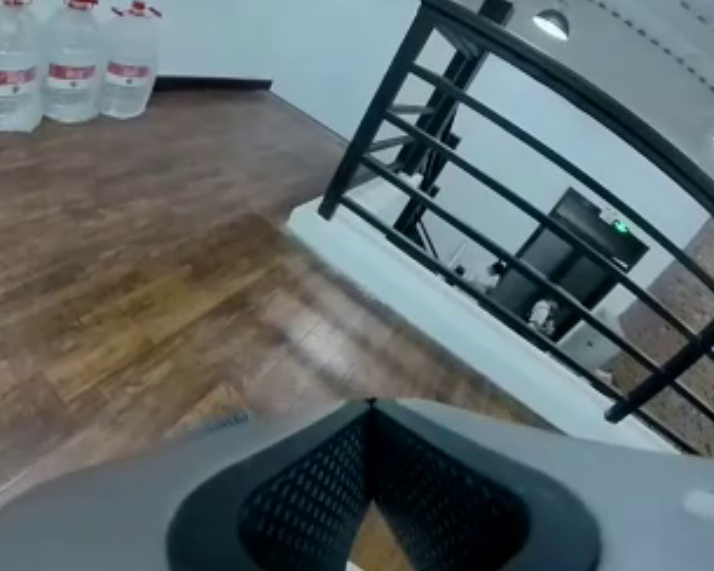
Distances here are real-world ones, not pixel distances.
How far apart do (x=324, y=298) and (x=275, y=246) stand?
0.894 ft

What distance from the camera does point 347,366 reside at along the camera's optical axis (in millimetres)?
1045

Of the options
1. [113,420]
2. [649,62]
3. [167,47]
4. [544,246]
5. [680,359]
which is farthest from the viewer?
[544,246]

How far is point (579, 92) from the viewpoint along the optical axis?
32.19 inches

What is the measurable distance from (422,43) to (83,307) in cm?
123.1

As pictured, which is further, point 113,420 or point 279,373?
point 279,373

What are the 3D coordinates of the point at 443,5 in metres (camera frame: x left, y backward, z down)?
(-0.264, -0.844, -0.834)

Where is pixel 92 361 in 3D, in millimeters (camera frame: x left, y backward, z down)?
(587, -690, 187)

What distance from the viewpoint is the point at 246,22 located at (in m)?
1.935

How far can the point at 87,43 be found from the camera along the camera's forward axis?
3.327ft

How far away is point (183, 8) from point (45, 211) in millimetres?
1501

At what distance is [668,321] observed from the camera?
0.980 meters

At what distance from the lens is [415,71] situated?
98.2cm

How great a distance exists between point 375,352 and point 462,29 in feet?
3.427

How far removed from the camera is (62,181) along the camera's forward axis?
0.955m

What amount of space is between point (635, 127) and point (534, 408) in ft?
3.439

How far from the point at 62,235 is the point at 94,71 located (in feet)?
2.749

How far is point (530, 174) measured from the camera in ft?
16.770

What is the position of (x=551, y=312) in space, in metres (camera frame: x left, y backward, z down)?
(-3.305, -5.631, 0.530)

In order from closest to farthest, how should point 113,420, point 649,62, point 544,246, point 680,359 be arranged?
point 113,420 → point 680,359 → point 649,62 → point 544,246

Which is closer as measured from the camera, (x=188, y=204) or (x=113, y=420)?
(x=113, y=420)

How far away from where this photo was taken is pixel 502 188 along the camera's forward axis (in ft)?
3.430

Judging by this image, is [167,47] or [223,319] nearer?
[223,319]
